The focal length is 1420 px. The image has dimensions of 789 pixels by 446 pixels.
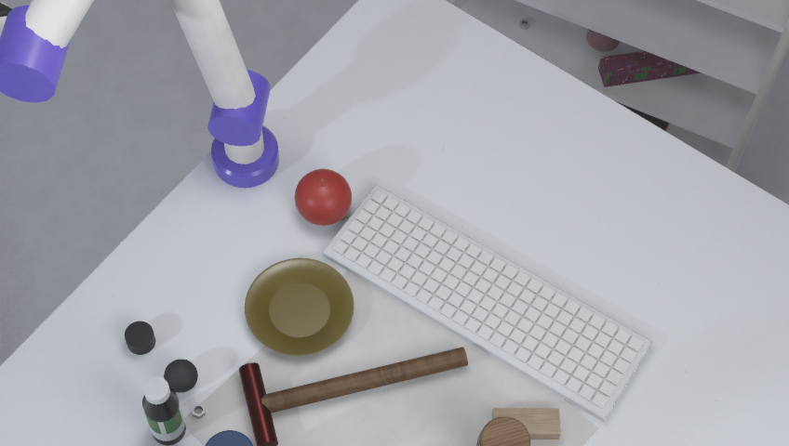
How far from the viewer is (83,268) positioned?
2.951 metres

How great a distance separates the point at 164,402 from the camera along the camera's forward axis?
1686 millimetres

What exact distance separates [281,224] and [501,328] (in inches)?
13.26

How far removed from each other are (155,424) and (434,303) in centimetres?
39.8

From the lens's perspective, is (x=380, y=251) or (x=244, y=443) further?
(x=380, y=251)

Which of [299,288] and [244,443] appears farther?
[299,288]

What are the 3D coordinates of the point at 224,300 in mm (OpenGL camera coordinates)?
(-225, -103, -1882)

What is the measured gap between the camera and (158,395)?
5.488 ft

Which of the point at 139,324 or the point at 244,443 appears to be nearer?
the point at 244,443

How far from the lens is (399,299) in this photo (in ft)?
6.171

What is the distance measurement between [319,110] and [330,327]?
13.82 inches

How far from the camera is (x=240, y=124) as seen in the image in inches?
72.53

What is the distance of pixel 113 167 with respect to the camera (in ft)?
10.088

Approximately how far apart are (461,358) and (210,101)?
1501mm

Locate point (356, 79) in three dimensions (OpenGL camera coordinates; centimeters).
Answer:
(-5.5, 20.9, -206.6)

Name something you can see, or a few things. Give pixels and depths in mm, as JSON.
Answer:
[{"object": "plate", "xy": [299, 307], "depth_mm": 1875}, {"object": "bottle", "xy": [163, 412], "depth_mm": 1695}]

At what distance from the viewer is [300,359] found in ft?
6.044

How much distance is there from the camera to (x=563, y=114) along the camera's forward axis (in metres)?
2.043
